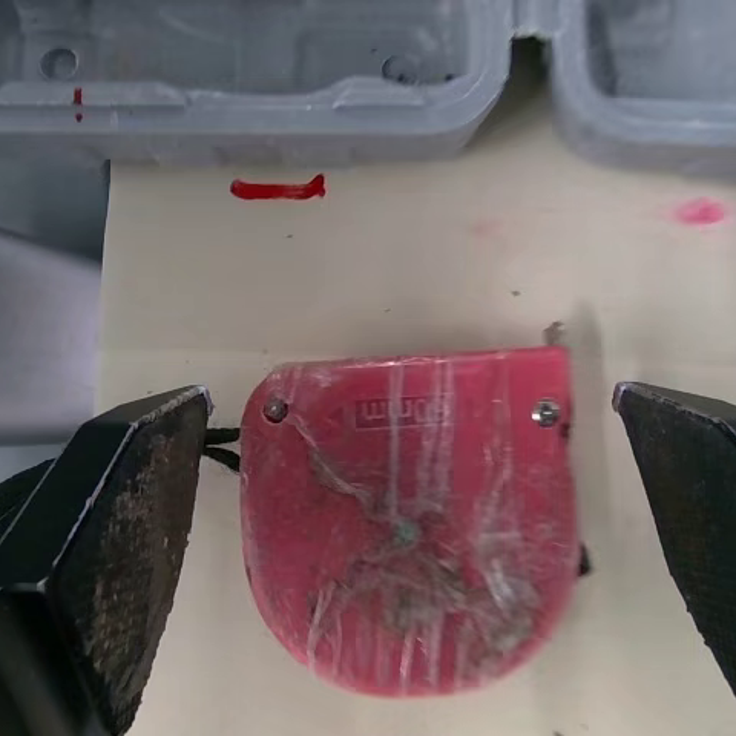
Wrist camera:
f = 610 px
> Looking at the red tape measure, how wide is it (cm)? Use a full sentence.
The physical width of the red tape measure comes out to 5.3 cm.
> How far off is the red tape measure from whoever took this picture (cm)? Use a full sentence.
Along the camera's viewing axis, the red tape measure is 9.2 cm out.
